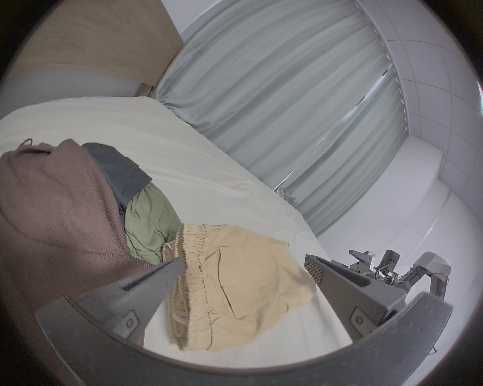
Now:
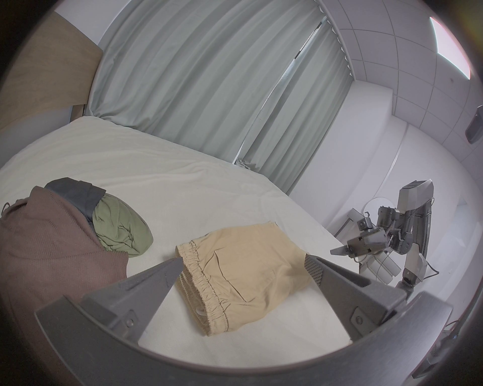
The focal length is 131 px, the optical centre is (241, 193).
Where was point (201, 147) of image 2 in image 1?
[249, 166]
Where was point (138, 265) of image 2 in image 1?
hidden
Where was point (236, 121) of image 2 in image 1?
[290, 150]
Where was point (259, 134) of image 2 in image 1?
[308, 170]
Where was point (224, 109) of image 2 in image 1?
[282, 136]
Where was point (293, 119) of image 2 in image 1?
[344, 163]
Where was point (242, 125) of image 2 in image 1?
[294, 157]
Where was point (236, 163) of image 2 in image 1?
[276, 192]
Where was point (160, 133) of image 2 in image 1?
[216, 140]
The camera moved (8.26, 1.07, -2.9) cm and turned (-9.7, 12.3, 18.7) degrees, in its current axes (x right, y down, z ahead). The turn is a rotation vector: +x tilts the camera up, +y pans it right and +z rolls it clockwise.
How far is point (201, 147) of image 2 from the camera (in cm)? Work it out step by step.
Same point in image 1: (249, 166)
Lens distortion: small
Without the rotation = (249, 166) rotated by (9.7, -12.3, -18.7) degrees = (207, 145)
Disparity in x = 207 - 201 = 6 px, too small to triangulate
Depth by eye ≈ 116.6 cm
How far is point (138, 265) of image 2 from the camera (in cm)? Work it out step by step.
Same point in image 1: hidden, so can't triangulate
Depth by eye ≈ 17.5 cm
